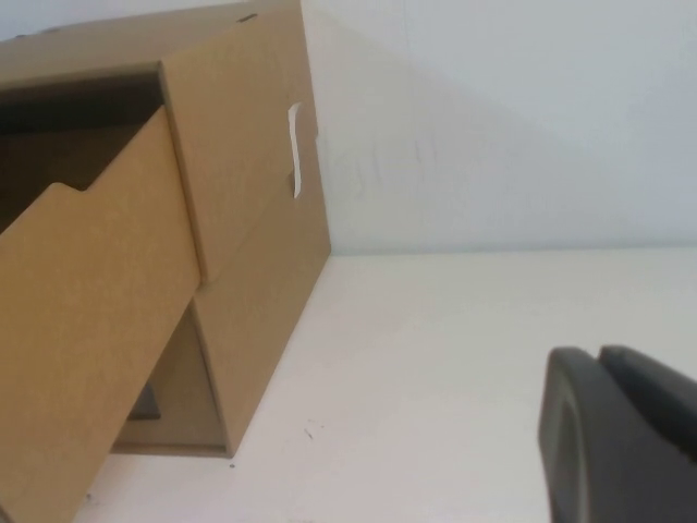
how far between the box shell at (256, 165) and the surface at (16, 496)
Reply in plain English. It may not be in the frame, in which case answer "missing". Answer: approx 0.322 m
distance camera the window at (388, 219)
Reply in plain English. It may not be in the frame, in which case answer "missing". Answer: missing
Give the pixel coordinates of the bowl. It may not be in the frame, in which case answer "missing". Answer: missing
